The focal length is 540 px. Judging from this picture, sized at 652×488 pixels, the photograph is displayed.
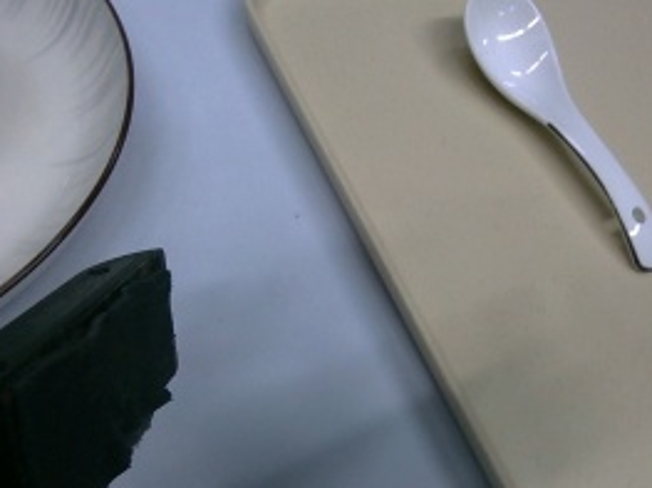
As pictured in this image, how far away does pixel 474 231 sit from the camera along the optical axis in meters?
0.19

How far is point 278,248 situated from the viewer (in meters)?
0.18

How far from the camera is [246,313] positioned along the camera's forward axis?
0.537 feet

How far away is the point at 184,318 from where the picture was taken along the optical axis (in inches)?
6.30

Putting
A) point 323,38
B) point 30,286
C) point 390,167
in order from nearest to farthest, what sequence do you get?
point 30,286, point 390,167, point 323,38

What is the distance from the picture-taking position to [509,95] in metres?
0.22

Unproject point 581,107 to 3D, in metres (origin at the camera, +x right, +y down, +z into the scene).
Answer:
(0.115, -0.062, 0.234)

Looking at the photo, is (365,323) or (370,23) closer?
(365,323)

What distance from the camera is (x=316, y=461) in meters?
0.14

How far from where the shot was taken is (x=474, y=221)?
19.3cm

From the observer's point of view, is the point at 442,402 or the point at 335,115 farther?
the point at 335,115

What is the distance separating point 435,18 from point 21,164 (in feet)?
0.59

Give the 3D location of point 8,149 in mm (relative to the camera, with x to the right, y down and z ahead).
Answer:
(-94, -28, 170)

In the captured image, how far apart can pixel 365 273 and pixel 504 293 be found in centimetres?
4.8

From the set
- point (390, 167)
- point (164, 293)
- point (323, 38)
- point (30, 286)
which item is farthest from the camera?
point (323, 38)

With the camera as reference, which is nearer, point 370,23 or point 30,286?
point 30,286

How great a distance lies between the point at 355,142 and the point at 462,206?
1.83 inches

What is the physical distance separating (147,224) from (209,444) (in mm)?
71

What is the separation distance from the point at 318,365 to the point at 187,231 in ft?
0.19

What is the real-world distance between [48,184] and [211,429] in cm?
8.5

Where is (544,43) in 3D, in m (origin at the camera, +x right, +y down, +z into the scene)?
(0.095, -0.087, 0.227)

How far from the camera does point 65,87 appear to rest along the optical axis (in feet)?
0.57

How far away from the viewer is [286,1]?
0.770ft
